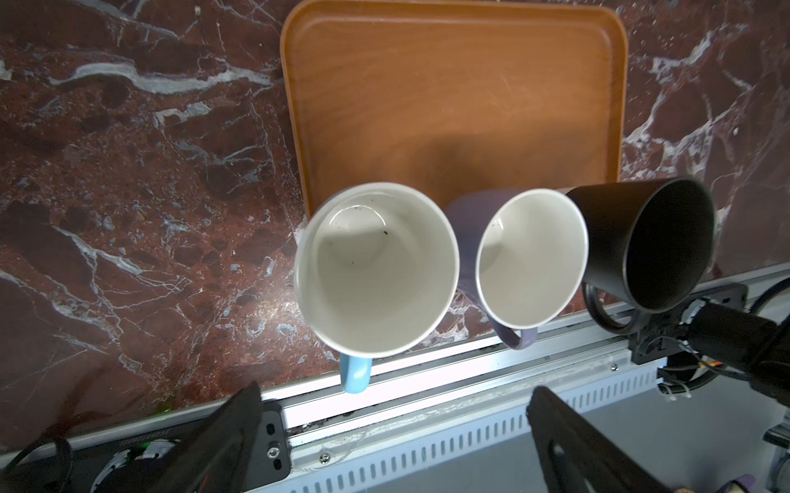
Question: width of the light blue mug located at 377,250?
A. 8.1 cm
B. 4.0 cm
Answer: A

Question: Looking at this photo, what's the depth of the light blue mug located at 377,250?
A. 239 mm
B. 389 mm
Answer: A

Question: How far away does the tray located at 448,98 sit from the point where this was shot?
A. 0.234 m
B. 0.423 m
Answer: A

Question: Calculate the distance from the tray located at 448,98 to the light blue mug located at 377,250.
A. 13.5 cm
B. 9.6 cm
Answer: A

